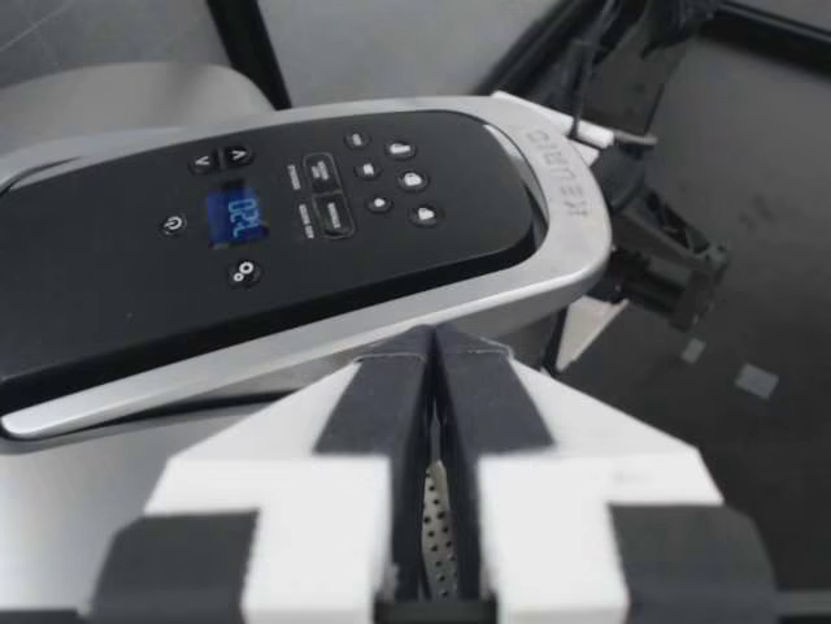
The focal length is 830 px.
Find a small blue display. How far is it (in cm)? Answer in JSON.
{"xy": [235, 213], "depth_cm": 26.4}
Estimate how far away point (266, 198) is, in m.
0.27
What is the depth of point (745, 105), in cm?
61.9
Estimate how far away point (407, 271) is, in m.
0.25
